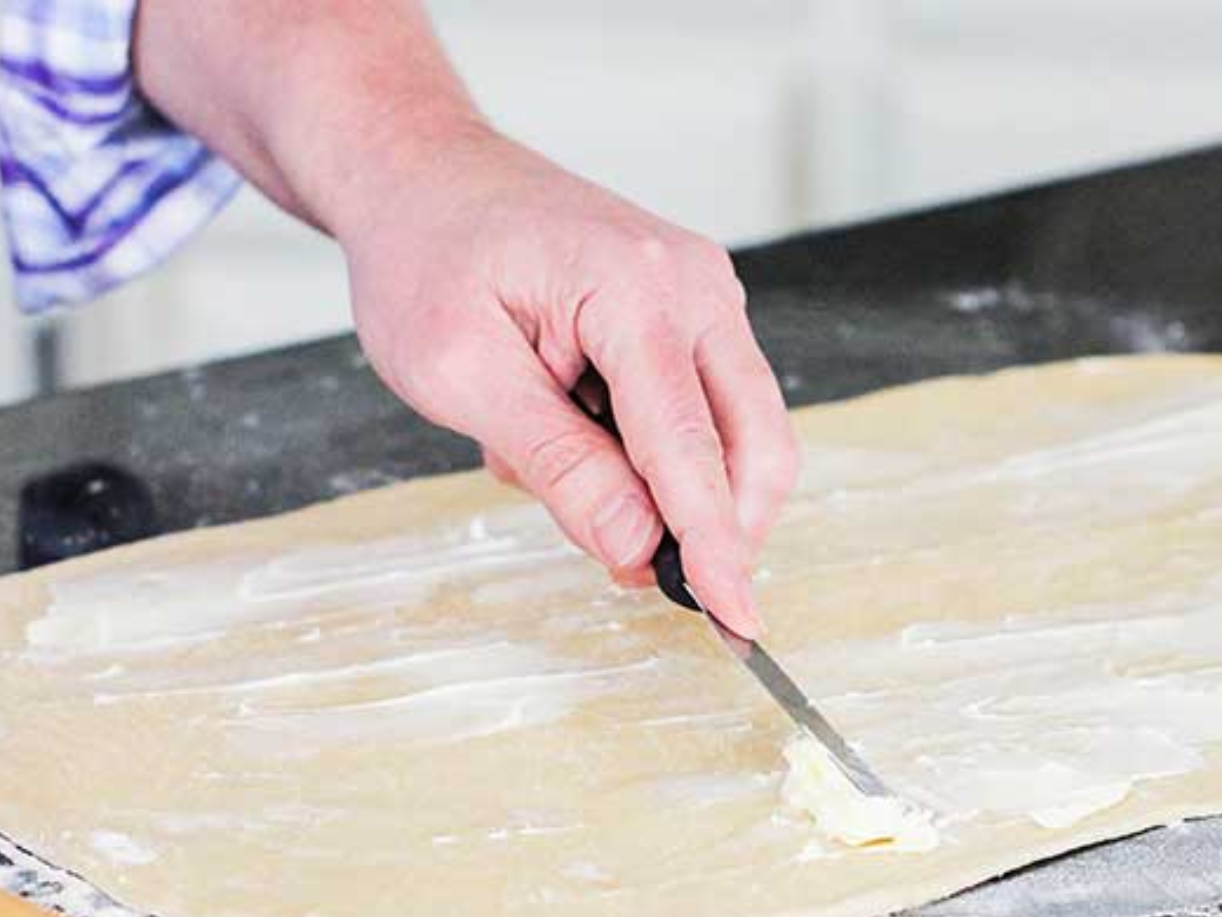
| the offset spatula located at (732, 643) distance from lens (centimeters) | 119.6 |
